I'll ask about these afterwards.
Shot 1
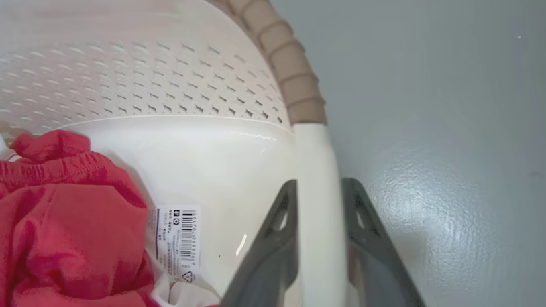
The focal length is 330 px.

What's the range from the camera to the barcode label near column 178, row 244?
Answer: It's roughly 8.9 in from the lens.
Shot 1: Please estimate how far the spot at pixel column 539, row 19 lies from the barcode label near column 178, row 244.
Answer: The distance is about 11.2 in.
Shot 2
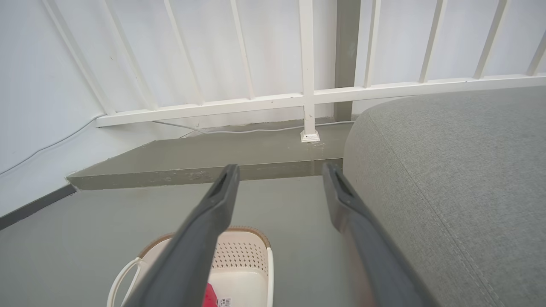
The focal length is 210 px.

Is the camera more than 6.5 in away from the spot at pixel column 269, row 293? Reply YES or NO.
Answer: YES
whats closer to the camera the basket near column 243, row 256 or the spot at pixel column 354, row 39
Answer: Closer: the basket near column 243, row 256
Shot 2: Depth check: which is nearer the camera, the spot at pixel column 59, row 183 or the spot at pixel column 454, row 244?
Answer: The spot at pixel column 454, row 244 is nearer.
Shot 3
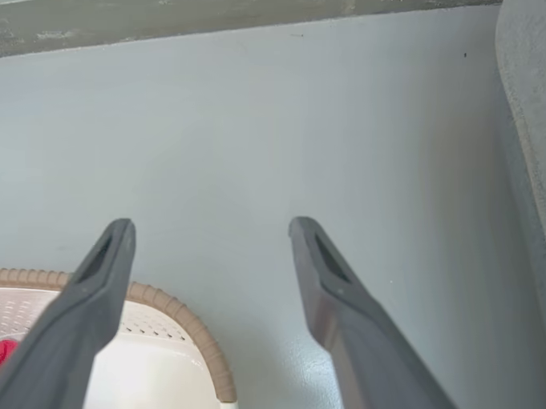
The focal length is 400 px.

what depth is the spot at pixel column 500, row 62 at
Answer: The camera is 11.7 in from the spot at pixel column 500, row 62.
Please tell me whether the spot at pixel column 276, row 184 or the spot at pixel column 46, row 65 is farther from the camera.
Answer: The spot at pixel column 46, row 65 lies farther out.
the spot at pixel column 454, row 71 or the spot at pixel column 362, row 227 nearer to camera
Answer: The spot at pixel column 362, row 227.
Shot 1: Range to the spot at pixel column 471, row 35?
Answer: Approximately 8.2 in.
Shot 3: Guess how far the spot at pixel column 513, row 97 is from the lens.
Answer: Approximately 11.0 in.
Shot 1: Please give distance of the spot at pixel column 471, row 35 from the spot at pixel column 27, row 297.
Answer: Just about 11.6 in.
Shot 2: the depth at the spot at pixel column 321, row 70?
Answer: Estimated at 37.0 in.
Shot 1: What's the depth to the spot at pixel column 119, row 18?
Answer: The depth is 6.1 in.
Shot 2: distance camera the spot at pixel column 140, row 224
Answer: 27.2 in, roughly.
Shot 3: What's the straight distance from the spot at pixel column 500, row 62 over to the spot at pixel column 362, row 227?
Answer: Estimated: 6.1 in.
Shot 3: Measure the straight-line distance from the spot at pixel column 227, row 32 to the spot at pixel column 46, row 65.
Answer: 8.9 in
